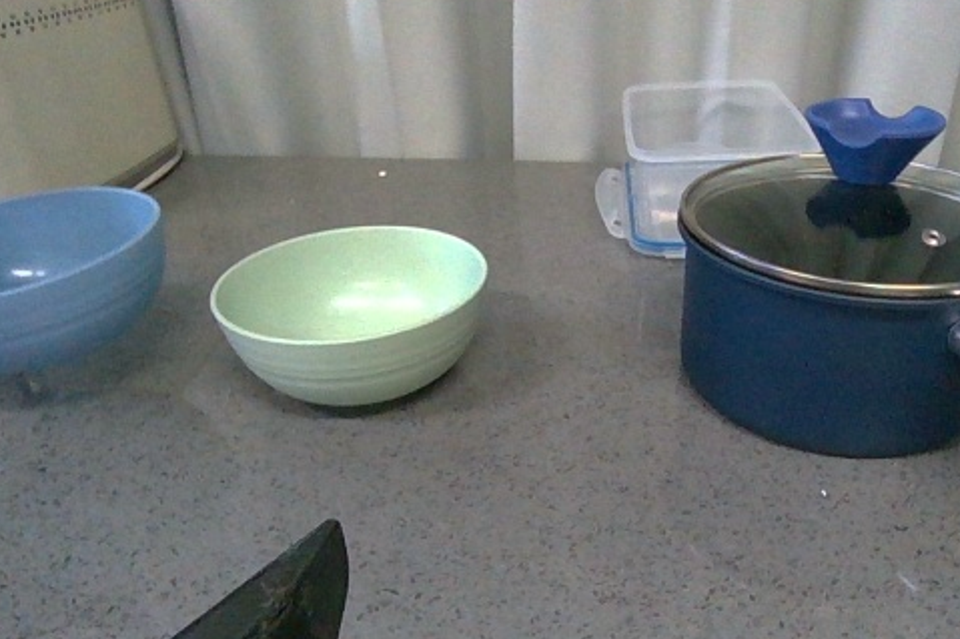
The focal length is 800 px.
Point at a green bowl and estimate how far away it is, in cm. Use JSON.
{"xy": [349, 313], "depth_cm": 45.3}
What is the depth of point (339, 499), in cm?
34.1
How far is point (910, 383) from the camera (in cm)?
33.8
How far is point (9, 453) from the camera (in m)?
0.370
